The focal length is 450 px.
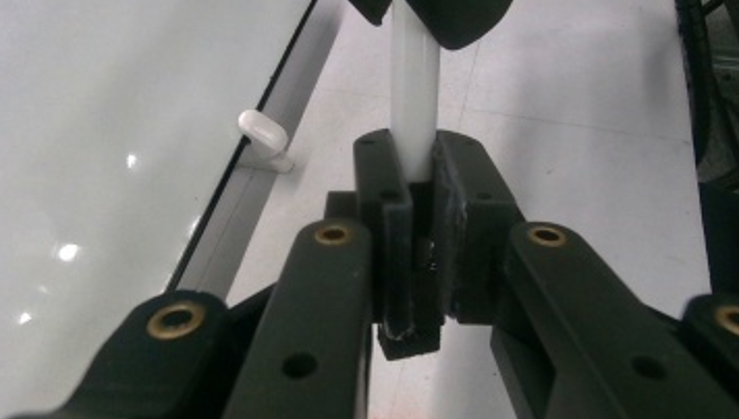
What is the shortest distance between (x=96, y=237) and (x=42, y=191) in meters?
0.021

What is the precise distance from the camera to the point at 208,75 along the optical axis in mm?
193

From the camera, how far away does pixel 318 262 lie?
2.89 inches

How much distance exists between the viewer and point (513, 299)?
81 millimetres

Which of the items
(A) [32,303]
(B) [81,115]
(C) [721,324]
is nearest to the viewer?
(C) [721,324]

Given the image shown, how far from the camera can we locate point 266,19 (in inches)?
8.78

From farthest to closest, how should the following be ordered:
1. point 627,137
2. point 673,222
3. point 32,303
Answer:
point 627,137 > point 673,222 > point 32,303

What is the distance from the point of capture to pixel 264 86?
213 millimetres

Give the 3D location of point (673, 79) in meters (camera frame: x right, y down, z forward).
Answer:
(0.160, -0.068, 0.231)

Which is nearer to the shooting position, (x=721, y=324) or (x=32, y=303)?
(x=721, y=324)

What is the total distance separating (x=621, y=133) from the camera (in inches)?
8.46

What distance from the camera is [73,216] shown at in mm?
148

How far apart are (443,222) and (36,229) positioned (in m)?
0.125

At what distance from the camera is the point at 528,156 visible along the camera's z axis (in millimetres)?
214

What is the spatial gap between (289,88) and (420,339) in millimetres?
186

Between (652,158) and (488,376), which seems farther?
(652,158)

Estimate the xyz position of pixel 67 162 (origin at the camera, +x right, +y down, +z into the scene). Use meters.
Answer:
(-0.099, -0.015, 0.150)

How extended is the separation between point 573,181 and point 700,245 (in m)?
0.056

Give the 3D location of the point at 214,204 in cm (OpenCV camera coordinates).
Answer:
(-6.2, -0.2, 18.3)

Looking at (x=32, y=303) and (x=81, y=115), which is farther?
(x=81, y=115)

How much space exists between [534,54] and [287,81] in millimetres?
140

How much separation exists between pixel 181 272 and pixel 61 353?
4.3 cm

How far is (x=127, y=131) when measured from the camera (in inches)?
6.51
